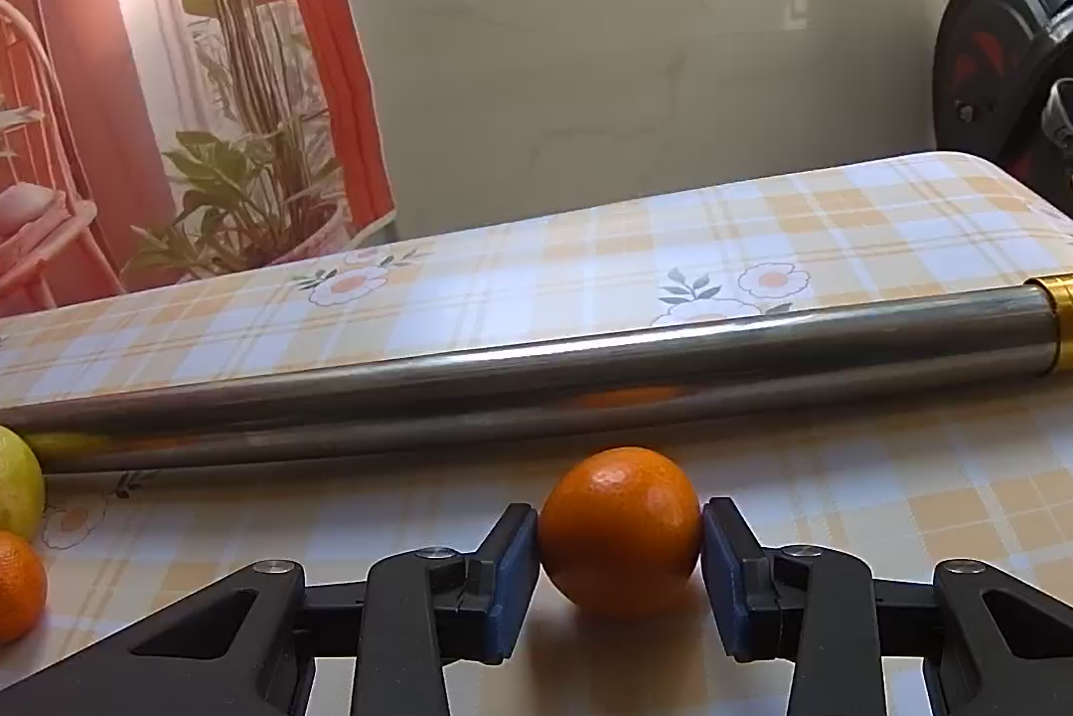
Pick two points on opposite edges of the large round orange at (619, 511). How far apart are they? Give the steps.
Physical size ≈ 3.3 cm
Opposite edges: (619, 447), (619, 619)
Apparent size = 619 − 447 = 172 px
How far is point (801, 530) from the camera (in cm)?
17.3
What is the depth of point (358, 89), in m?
1.05
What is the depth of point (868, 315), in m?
0.20
